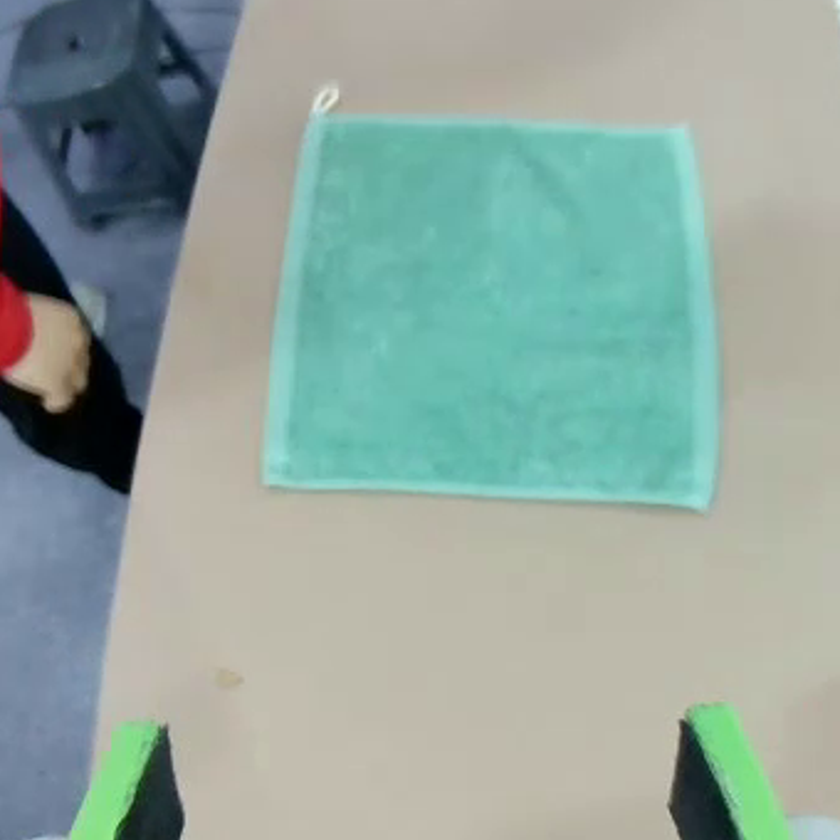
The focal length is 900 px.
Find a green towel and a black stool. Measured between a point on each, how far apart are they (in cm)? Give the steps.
Green towel: pixel (495, 324), depth ≈ 69.1 cm
Black stool: pixel (95, 60), depth ≈ 140.2 cm
Gap in the image plane ≈ 90.8 cm
Depth gap = 140.2 - 69.1 = 71.1 cm
Straight-line distance = √(gap in the image plane² + depth gap²) = √(90.8² + 71.1²) = 115.3 cm
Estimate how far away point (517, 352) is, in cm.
68.5
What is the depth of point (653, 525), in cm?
64.3
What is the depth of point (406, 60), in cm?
76.7
